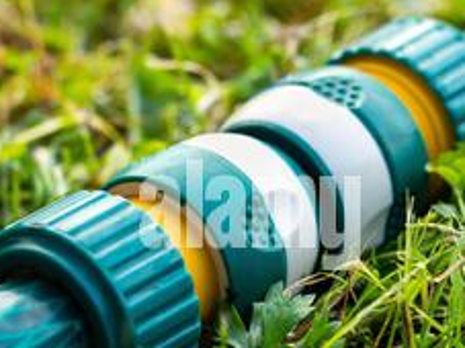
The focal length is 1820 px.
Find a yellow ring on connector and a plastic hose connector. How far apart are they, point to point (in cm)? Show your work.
Yellow ring on connector: pixel (189, 250), depth ≈ 31.8 cm
Plastic hose connector: pixel (107, 281), depth ≈ 30.3 cm
Difference across the image ≈ 1.4 cm
Depth difference = 31.8 − 30.3 = 1.5 cm
Distance = √(difference across the image² + depth difference²) = √(1.4² + 1.5²) = 2.1 cm
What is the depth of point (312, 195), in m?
0.336
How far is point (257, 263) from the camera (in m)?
0.321
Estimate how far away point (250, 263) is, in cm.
32.1
